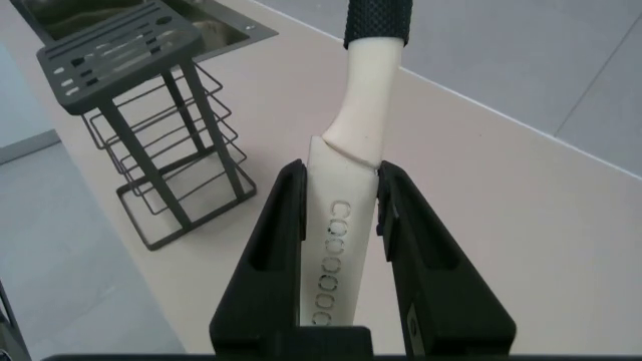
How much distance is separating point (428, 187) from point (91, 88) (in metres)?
0.355

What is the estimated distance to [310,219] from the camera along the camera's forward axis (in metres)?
0.118

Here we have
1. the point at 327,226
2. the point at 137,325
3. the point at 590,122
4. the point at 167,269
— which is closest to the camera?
the point at 327,226

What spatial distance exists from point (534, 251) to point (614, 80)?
0.268 meters

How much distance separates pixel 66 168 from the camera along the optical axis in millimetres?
1450

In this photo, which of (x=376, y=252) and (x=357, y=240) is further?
(x=376, y=252)

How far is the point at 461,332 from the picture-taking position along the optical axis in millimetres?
63

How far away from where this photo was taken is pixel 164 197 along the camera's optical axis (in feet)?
1.119

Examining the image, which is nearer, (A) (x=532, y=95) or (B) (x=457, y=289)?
(B) (x=457, y=289)

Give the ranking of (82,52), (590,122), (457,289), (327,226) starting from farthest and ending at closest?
(590,122) > (82,52) > (327,226) > (457,289)

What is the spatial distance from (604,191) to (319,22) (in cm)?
58.1

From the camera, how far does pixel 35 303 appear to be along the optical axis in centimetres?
110.1

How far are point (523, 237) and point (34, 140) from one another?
1925 millimetres

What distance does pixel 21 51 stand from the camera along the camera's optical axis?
668 millimetres

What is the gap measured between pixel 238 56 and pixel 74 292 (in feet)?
3.414

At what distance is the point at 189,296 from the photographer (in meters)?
0.331

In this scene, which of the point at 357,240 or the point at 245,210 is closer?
the point at 357,240

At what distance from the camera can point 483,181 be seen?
411 mm

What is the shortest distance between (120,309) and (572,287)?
1203 millimetres

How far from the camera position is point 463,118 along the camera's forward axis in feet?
1.604

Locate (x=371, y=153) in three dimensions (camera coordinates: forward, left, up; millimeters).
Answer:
(112, -18, 9)

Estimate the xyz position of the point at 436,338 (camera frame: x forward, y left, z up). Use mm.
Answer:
(63, -23, -31)

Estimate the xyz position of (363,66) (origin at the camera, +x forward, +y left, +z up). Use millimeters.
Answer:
(107, -15, 37)
